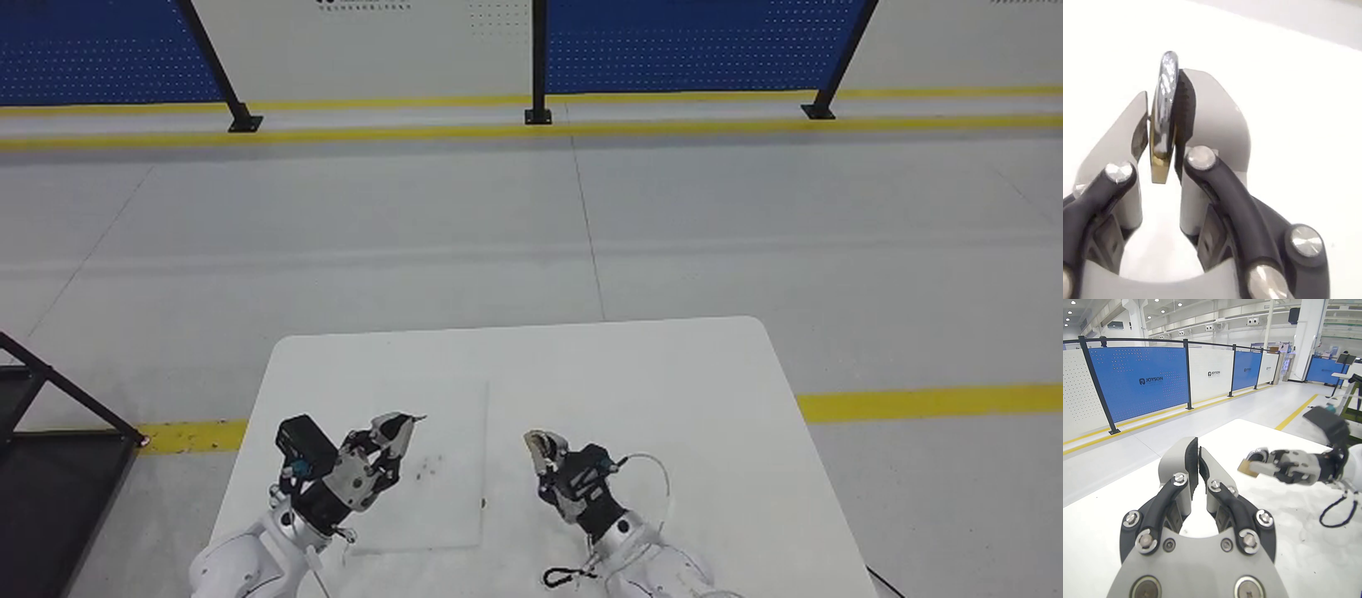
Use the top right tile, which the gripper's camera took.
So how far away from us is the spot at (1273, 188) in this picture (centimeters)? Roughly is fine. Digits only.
26
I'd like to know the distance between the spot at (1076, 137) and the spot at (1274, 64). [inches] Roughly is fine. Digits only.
10
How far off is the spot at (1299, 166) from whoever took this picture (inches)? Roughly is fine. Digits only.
11
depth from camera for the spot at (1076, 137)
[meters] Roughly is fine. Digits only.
0.27
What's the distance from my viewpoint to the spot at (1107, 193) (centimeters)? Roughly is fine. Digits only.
8
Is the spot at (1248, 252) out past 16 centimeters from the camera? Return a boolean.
False
